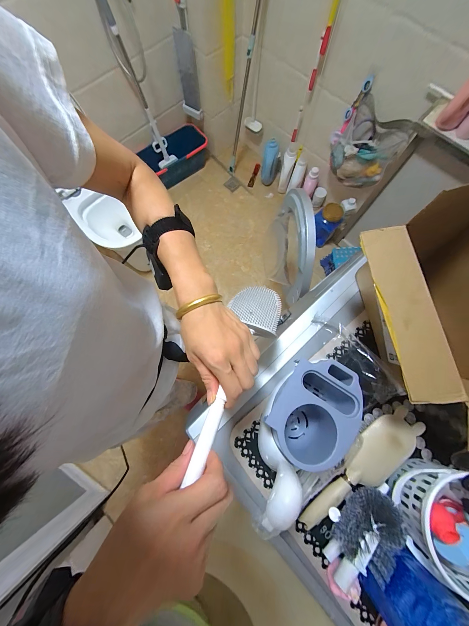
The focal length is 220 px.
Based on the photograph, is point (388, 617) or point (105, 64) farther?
point (105, 64)

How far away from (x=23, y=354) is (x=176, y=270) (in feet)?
0.519

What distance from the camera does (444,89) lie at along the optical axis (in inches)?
34.32

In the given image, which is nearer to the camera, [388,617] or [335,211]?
[388,617]

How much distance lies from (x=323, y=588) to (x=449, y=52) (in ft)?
5.369

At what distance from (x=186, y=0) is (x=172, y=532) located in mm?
1839

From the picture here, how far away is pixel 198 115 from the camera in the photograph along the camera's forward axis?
1.474 metres

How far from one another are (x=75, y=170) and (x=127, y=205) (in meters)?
0.100

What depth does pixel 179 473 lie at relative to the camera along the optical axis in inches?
8.66

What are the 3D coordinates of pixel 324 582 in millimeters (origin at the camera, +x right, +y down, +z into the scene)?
(137, 407, 335)

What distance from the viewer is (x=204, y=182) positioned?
165.0 centimetres

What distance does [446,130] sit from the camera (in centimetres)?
82.2

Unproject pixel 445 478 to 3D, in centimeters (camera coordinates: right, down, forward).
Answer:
(28.6, 22.4, 30.0)

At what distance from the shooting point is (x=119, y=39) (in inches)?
39.65

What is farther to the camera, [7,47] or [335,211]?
[335,211]

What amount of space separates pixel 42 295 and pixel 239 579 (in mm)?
667

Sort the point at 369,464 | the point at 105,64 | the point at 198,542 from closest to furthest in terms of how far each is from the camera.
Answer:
the point at 198,542
the point at 369,464
the point at 105,64

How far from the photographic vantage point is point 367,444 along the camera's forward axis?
0.355 metres

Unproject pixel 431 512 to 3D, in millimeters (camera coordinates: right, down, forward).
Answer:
(260, 263, 292)

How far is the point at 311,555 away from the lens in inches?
13.59

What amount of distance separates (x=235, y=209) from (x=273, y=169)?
1.359 ft

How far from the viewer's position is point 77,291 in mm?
173

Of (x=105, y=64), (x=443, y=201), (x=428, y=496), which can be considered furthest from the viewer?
(x=105, y=64)
